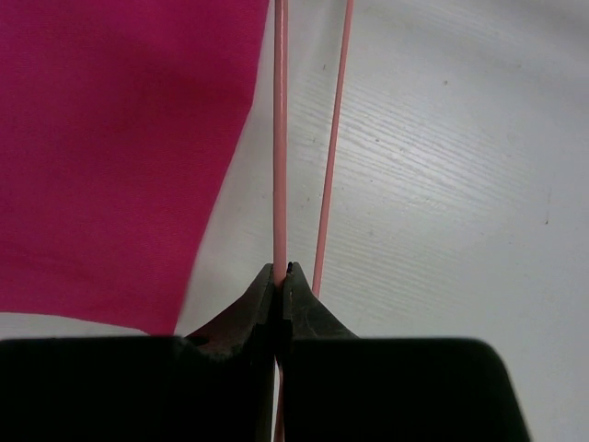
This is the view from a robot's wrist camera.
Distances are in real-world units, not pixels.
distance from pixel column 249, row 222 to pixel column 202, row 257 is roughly 0.04 meters
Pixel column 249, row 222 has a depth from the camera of 0.25 meters.
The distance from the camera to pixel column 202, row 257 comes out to 0.25 meters.
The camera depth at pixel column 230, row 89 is 0.24 meters.
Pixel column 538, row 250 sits 0.26 meters from the camera.
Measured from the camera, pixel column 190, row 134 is 0.24 meters away.
